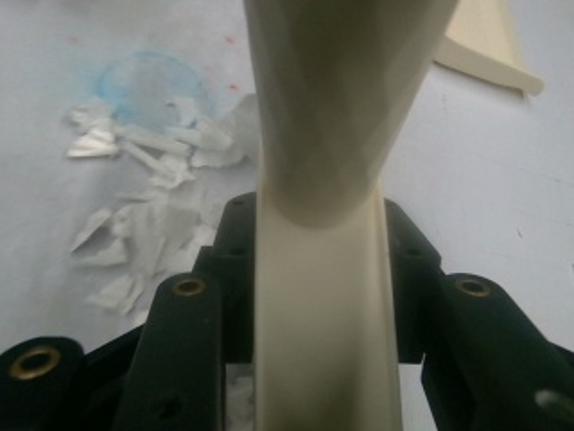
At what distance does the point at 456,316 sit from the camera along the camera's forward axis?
6.6cm

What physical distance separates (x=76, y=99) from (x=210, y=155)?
0.058 meters

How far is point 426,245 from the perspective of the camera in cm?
8.8

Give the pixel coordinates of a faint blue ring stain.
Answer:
[153,85]

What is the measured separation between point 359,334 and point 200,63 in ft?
0.503

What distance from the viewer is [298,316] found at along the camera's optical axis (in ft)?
0.248

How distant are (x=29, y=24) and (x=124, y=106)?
53mm

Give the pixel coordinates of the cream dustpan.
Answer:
(483, 43)

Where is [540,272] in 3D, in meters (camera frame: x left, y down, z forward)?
(-0.135, 0.030, 0.209)

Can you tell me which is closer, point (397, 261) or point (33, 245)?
point (397, 261)

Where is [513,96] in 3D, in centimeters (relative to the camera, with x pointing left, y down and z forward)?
(-15.2, -8.0, 26.4)

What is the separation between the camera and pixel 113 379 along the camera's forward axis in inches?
2.54

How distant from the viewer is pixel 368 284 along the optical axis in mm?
79

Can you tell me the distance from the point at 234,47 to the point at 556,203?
0.208 metres

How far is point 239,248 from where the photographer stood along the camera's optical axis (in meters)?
0.086

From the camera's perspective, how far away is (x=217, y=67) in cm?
18.5

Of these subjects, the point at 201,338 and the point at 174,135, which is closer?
the point at 201,338

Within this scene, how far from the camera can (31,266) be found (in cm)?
12.6
